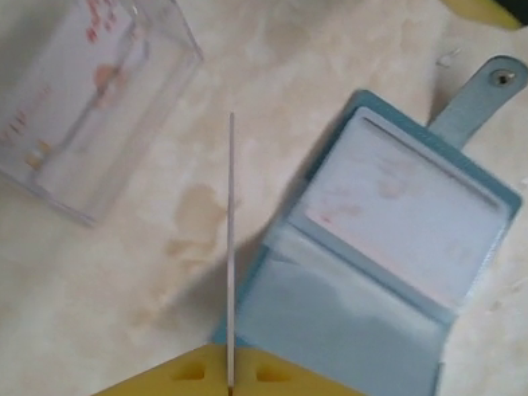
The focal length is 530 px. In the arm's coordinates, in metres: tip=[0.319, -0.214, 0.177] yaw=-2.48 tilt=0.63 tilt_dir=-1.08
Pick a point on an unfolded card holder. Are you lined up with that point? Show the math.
Unfolded card holder: pixel (383, 246)
Where the gripper would land if lowered vertically: (188, 310)
Gap right in the picture: about 0.092 m
Gap up in the picture: about 0.031 m
Picture right, in the arm's axes = (cos(yaw), sin(yaw)) = (cos(-2.48), sin(-2.48)) = (-0.789, -0.614)
Picture up, in the arm's axes = (-sin(yaw), cos(yaw)) = (0.614, -0.789)
Move = gap right * picture right + gap up * picture up = 0.092 * (-0.789, -0.614) + 0.031 * (0.614, -0.789) = (-0.054, -0.081) m
New position = tip + move = (0.319, -0.214) + (-0.054, -0.081) = (0.265, -0.295) m
Length of the move = sqrt((-0.054)^2 + (-0.081)^2) = 0.097 m
Lined up (within 0.02 m)? 0.097 >= 0.02, so no
